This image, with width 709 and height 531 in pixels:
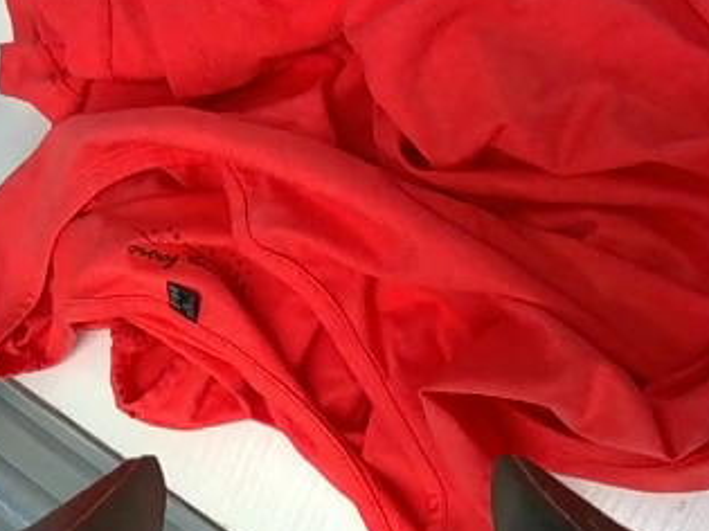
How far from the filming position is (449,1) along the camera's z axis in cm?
34.1

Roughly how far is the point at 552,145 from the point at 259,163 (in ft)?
0.371

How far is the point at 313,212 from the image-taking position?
0.353 m

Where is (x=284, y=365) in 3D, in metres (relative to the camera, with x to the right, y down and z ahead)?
(-0.030, 0.043, 0.368)

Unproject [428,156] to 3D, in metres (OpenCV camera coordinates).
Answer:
(0.029, -0.041, 0.349)

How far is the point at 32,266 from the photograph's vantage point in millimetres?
447

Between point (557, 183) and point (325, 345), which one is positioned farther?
point (325, 345)

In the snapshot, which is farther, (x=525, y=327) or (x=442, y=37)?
(x=442, y=37)

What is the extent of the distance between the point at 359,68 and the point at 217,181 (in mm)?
78

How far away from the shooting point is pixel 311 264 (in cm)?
36.4

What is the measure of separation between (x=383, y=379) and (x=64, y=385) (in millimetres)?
197

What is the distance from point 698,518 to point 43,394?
0.334 metres

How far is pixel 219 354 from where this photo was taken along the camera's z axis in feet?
1.244

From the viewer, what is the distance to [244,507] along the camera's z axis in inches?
16.46

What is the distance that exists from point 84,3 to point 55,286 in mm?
138

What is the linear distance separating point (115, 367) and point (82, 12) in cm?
15.9

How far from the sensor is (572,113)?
0.337m

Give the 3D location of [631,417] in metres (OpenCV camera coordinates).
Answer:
(0.094, 0.052, 0.297)

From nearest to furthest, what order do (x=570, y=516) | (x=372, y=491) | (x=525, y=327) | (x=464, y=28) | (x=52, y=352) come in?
(x=570, y=516) < (x=525, y=327) < (x=464, y=28) < (x=372, y=491) < (x=52, y=352)

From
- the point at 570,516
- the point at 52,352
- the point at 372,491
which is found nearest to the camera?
the point at 570,516

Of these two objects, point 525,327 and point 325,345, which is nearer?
point 525,327

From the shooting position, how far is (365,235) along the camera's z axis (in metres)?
0.344

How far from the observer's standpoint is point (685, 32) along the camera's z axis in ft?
1.103
